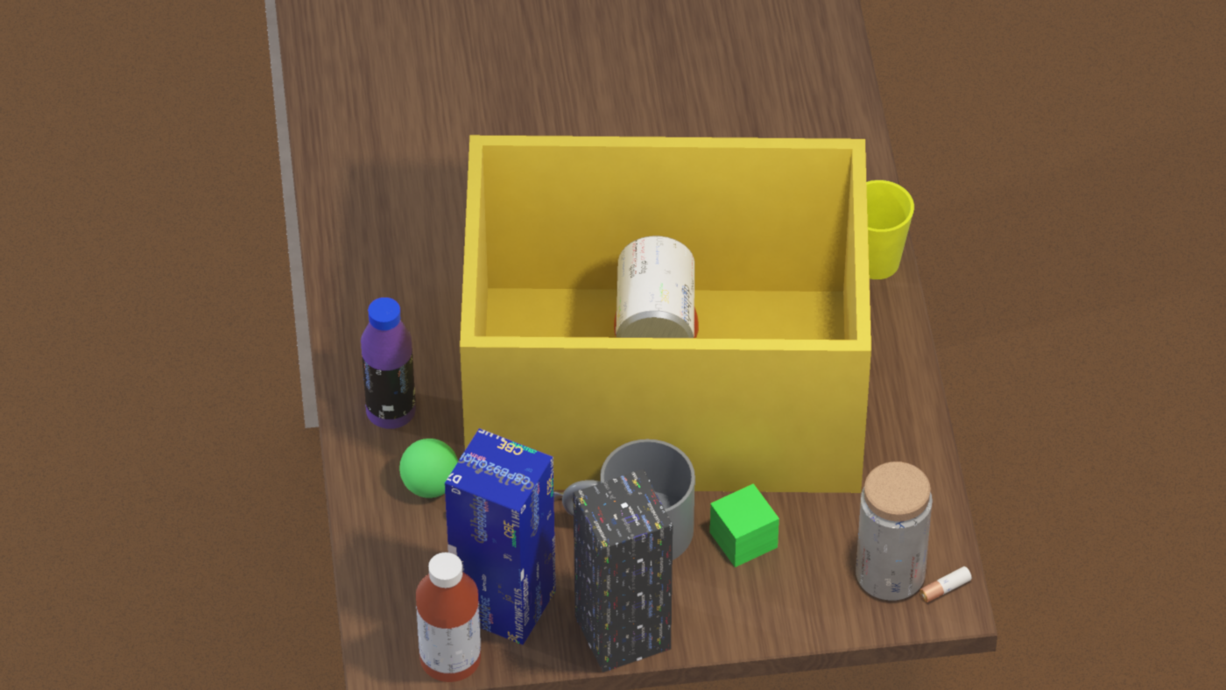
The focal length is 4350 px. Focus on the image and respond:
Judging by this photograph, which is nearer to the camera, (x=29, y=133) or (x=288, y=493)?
(x=288, y=493)

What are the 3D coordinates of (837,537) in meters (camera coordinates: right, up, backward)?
(0.215, -0.184, -4.162)

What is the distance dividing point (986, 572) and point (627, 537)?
140.9 centimetres

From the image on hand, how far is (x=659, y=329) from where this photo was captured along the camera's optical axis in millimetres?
4129

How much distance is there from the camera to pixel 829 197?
4233 mm

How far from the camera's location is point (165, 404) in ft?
17.767

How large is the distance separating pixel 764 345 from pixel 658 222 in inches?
11.24

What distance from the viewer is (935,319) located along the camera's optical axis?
5497mm

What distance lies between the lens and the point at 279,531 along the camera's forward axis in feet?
17.363

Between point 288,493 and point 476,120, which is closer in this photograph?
point 476,120

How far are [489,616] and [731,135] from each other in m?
0.666

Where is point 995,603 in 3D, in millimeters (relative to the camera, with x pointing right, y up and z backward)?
(459, -311, -5224)

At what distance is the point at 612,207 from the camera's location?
13.941 feet

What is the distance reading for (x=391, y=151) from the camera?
14.655 feet

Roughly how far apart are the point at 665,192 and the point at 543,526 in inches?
15.88

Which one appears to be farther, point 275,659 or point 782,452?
point 275,659

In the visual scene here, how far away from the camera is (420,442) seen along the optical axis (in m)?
4.167
